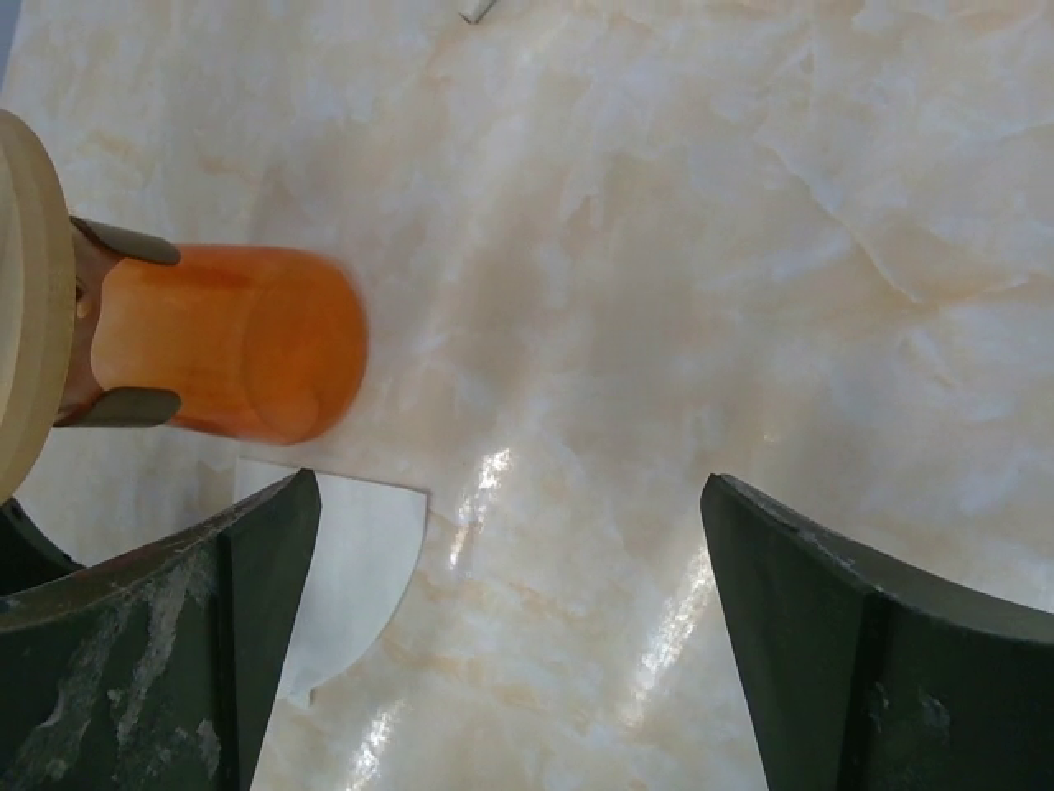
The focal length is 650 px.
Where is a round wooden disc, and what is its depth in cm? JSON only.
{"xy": [38, 271], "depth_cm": 15.5}
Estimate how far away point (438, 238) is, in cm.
26.8
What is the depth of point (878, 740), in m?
0.078
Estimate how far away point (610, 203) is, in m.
0.232
